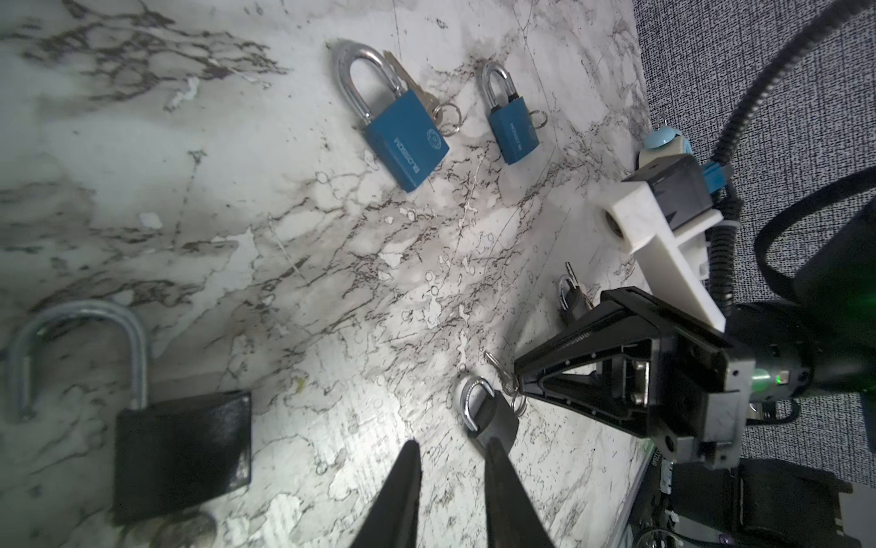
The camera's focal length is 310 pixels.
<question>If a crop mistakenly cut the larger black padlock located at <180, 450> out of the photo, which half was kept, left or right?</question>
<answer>right</answer>
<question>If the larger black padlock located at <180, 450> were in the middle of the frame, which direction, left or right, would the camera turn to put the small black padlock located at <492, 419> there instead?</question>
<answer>right</answer>
